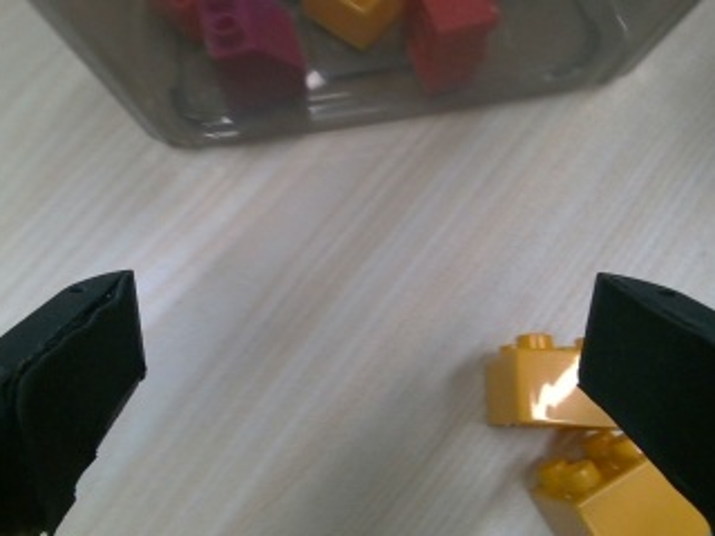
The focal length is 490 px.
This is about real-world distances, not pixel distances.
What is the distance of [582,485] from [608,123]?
133mm

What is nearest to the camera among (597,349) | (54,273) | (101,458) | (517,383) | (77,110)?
(597,349)

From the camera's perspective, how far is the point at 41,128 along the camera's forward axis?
0.621ft

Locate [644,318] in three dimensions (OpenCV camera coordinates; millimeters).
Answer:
(46, 8, 82)

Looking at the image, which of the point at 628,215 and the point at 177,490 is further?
the point at 628,215

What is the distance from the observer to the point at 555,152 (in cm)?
18.6

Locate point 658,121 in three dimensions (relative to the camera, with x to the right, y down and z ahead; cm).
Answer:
(11.2, -5.5, 19.1)

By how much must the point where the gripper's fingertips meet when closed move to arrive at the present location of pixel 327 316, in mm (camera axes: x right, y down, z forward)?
(-11, 9, 51)

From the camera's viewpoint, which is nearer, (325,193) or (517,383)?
(517,383)

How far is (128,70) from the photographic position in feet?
0.44

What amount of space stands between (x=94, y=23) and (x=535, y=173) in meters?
0.15

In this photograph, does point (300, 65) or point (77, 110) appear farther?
point (77, 110)

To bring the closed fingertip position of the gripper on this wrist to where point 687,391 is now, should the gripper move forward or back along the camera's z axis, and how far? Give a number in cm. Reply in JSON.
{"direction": "back", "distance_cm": 3.9}

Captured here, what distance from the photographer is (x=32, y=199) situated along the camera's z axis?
0.585 feet

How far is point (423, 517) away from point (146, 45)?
155 millimetres

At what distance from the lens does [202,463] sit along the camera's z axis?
0.489ft

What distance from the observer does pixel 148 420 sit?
0.15 m

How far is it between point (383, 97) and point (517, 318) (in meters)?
0.09

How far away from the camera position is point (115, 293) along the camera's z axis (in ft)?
0.26

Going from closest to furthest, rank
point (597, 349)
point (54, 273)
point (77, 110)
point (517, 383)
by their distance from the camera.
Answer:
point (597, 349)
point (517, 383)
point (54, 273)
point (77, 110)

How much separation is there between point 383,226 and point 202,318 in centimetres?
7.1

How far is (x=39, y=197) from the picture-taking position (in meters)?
0.18

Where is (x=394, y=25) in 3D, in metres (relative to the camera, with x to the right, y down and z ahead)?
(0.010, -0.067, 0.134)

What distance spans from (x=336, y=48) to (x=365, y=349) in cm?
9.3

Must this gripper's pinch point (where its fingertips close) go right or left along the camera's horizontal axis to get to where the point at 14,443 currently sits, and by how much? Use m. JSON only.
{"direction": "left", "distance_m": 0.042}

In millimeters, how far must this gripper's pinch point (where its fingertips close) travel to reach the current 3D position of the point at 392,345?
53

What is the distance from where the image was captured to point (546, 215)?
0.18 m
